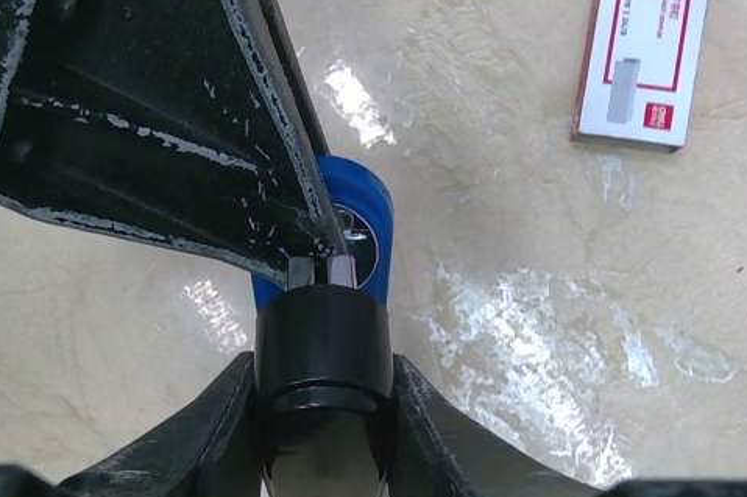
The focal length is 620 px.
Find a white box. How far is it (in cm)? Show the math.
Location: (647, 19)
Endpoints: (587, 48), (696, 66)
Size in the image = √((696 − 587)² + (66 − 48)²) = 110 px
Real size ≈ 4.0 cm
Depth = focal length × real size / size in the image = 620 × 4.0 / 110 = 22.5 cm
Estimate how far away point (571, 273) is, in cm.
24.0
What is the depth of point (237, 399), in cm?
11.0
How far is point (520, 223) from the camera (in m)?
0.245
